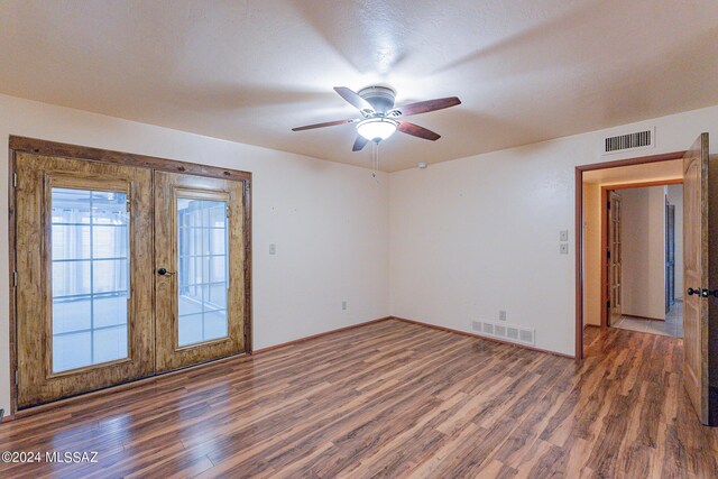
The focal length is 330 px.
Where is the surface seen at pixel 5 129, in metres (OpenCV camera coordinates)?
(-2.70, -0.84, 2.52)

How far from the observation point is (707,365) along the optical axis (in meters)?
2.36

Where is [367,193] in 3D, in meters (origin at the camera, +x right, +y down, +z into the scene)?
(0.13, -0.73, 5.27)

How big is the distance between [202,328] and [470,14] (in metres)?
3.63

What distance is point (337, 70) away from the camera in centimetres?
219

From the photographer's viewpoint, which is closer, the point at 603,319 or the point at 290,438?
the point at 290,438

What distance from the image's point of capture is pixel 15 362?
257 centimetres

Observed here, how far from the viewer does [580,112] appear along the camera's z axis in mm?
2947

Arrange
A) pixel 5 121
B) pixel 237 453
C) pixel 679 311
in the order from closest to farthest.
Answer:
pixel 237 453 < pixel 5 121 < pixel 679 311

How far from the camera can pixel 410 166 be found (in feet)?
16.9

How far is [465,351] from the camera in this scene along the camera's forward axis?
13.0ft

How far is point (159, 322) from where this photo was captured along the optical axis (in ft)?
10.8

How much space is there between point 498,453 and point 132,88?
11.7ft

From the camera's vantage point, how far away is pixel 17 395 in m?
2.57

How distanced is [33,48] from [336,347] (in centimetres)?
368

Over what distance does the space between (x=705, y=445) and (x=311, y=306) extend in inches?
148

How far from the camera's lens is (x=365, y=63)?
211 cm

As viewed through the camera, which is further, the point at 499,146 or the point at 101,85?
the point at 499,146

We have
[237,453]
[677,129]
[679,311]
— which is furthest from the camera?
[679,311]

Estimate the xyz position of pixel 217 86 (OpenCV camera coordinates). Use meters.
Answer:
(-1.04, -1.12, 2.42)

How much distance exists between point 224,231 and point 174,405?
5.82ft

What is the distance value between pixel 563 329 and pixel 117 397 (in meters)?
4.52
